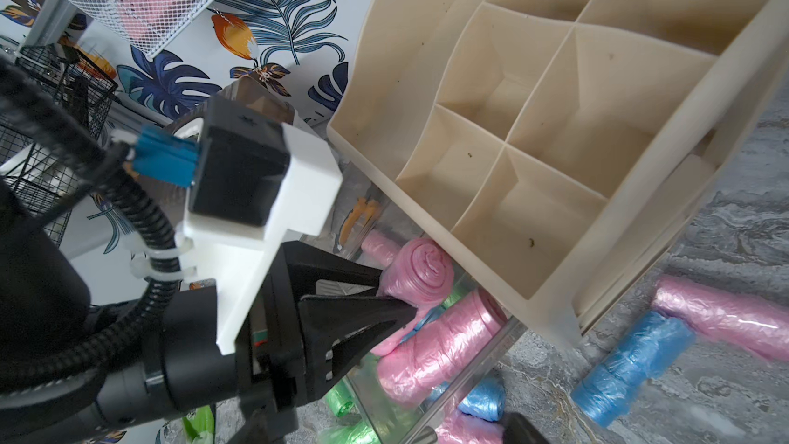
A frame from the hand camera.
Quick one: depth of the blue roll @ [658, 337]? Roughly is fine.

28 cm

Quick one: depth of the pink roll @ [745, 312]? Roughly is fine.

26 cm

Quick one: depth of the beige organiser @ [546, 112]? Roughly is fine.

16 cm

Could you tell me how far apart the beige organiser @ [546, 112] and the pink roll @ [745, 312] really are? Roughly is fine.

26 cm

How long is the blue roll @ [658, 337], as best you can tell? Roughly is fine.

11 cm

